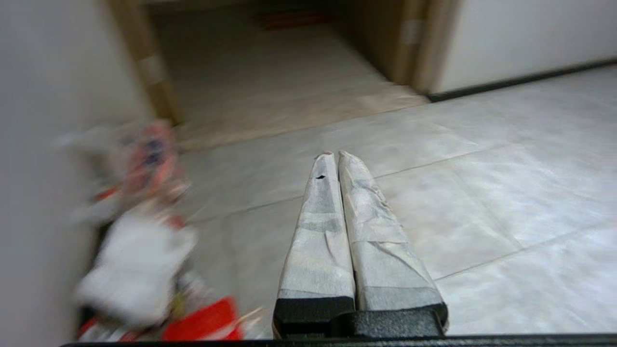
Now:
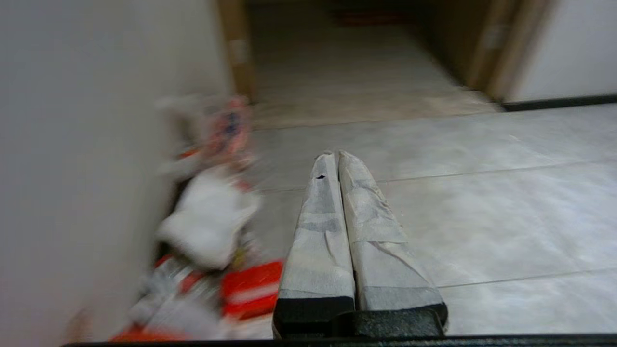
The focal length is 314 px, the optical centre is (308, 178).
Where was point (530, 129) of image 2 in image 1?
[456, 117]
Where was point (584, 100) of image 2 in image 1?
[497, 84]
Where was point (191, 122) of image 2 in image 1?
[104, 157]
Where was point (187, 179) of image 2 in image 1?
[107, 224]
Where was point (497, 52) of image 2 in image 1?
[417, 47]
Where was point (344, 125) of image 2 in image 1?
[279, 135]
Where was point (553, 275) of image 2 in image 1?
[495, 259]
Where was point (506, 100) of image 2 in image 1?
[431, 91]
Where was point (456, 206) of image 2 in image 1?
[400, 205]
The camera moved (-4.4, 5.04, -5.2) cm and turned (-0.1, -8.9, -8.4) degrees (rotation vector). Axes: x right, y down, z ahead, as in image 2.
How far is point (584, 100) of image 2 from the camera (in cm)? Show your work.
Same point in image 1: (497, 84)
Lens distortion: small
With the camera's turn undone = (497, 84) rotated by (0.1, 8.9, 8.4) degrees = (585, 108)
Disparity in y = 108 - 100 = 8 px, too small to triangulate
Estimated depth ≈ 141.2 cm
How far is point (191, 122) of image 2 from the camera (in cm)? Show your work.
Same point in image 1: (104, 157)
Lens distortion: small
With the camera's turn undone = (104, 157) rotated by (0.1, 8.9, 8.4) degrees = (172, 134)
Disparity in x = 172 - 191 = -19 px
Pixels from centre = 172 - 308 = -136 px
Depth = (focal length * move right - pixels from centre * move ahead) / disparity = (314 * (-4.4) - (-136) * (-5.2)) / (-19) = (-1381.6 - 707.2) / (-19) = -2088.8 / (-19) = 109.9 cm
